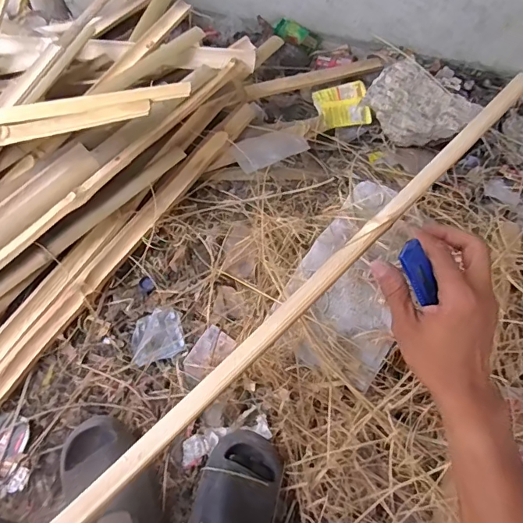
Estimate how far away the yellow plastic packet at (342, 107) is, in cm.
102.8
